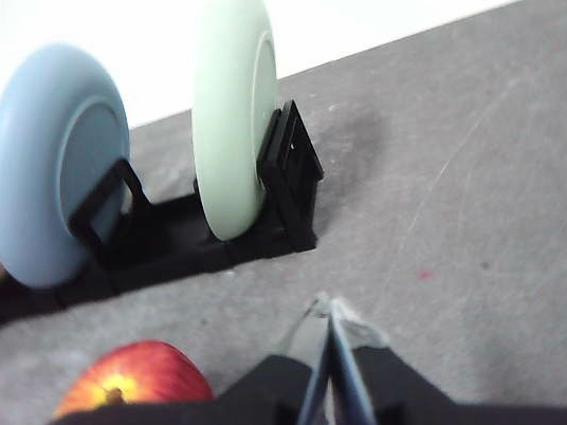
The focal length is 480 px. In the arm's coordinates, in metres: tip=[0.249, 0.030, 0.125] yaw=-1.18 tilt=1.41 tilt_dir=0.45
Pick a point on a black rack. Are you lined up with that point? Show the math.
Black rack: at (164, 241)
Going straight down, the gripper lands: below the image
Gap right in the image ≈ -0.199 m
Gap up in the image ≈ 0.271 m
Image right, in the arm's axes = (cos(yaw), sin(yaw)) = (cos(-1.18), sin(-1.18)) = (0.381, -0.925)
Image up, in the arm's axes = (-sin(yaw), cos(yaw)) = (0.925, 0.381)
Move = gap right × image right + gap up × image up = -0.199 × (0.381, -0.925) + 0.271 × (0.925, 0.381) = (0.175, 0.287) m
Goal = tip + move = (0.249, 0.030) + (0.175, 0.287) = (0.424, 0.317) m
Distance to move = √(0.175² + 0.287²) = 0.336 m
Lined up (within 0.02 m)? 0.336 ≥ 0.02, so no
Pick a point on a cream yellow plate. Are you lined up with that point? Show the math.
Cream yellow plate: at (236, 85)
Going straight down, the gripper lands: below the image
Gap right in the image ≈ -0.052 m
Gap up in the image ≈ 0.190 m
Image right, in the arm's axes = (cos(yaw), sin(yaw)) = (cos(-1.18), sin(-1.18)) = (0.381, -0.925)
Image up, in the arm's axes = (-sin(yaw), cos(yaw)) = (0.925, 0.381)
Move = gap right × image right + gap up × image up = -0.052 × (0.381, -0.925) + 0.190 × (0.925, 0.381) = (0.156, 0.120) m
Goal = tip + move = (0.249, 0.030) + (0.156, 0.120) = (0.405, 0.150) m
Distance to move = √(0.156² + 0.120²) = 0.197 m
Lined up (within 0.02 m)? 0.197 ≥ 0.02, so no
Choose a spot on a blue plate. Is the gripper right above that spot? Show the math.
Blue plate: at (58, 132)
Going straight down, the gripper lands: below the image
Gap right in the image ≈ -0.195 m
Gap up in the image ≈ 0.222 m
Image right, in the arm's axes = (cos(yaw), sin(yaw)) = (cos(-1.18), sin(-1.18)) = (0.381, -0.925)
Image up, in the arm's axes = (-sin(yaw), cos(yaw)) = (0.925, 0.381)
Move = gap right × image right + gap up × image up = -0.195 × (0.381, -0.925) + 0.222 × (0.925, 0.381) = (0.131, 0.265) m
Goal = tip + move = (0.249, 0.030) + (0.131, 0.265) = (0.380, 0.295) m
Distance to move = √(0.131² + 0.265²) = 0.296 m
Lined up (within 0.02 m)? 0.296 ≥ 0.02, so no
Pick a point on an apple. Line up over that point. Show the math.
Apple: at (147, 370)
Going straight down, the gripper lands: below the image
Gap right in the image ≈ -0.112 m
Gap up in the image ≈ 0.057 m
Image right, in the arm's axes = (cos(yaw), sin(yaw)) = (cos(-1.18), sin(-1.18)) = (0.381, -0.925)
Image up, in the arm's axes = (-sin(yaw), cos(yaw)) = (0.925, 0.381)
Move = gap right × image right + gap up × image up = -0.112 × (0.381, -0.925) + 0.057 × (0.925, 0.381) = (0.010, 0.125) m
Goal = tip + move = (0.249, 0.030) + (0.010, 0.125) = (0.259, 0.155) m
Distance to move = √(0.010² + 0.125²) = 0.125 m
Lined up to begin with (within 0.02 m)? 0.125 ≥ 0.02, so no
